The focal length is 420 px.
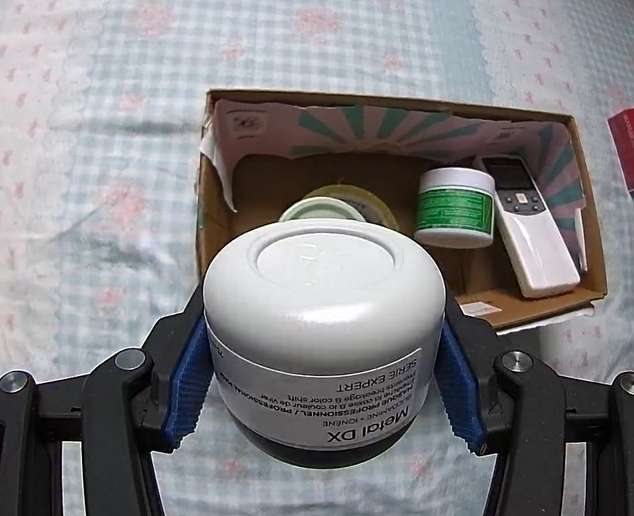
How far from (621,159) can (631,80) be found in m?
0.155

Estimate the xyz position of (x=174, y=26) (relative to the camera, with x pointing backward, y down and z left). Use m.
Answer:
(-0.350, -0.224, 0.145)

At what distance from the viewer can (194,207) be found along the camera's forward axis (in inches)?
13.38

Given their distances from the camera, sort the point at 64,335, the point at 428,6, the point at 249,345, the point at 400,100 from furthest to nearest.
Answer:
the point at 428,6 → the point at 64,335 → the point at 400,100 → the point at 249,345

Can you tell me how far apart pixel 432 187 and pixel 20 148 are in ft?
1.244

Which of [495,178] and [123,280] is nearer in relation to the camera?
[123,280]

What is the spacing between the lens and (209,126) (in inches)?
9.91

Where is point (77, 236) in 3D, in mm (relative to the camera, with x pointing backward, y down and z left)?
(-316, -10, 205)

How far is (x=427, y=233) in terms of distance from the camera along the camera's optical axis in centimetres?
32.9

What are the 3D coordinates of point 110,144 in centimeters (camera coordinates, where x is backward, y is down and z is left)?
(-33.0, -9.4, 18.6)

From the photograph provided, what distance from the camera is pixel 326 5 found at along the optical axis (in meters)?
0.382

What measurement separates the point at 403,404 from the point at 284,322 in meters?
0.031

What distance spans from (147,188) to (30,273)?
0.446 feet

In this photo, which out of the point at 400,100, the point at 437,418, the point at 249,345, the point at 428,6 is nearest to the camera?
the point at 249,345

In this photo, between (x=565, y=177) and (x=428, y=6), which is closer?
(x=565, y=177)

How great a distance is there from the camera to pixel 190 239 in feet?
1.104

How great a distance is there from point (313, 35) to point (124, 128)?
209 millimetres

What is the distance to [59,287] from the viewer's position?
0.310 meters

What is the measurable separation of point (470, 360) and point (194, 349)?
5.7cm

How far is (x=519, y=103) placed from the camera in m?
0.410

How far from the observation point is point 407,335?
0.074 m

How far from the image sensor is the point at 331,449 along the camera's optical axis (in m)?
0.080
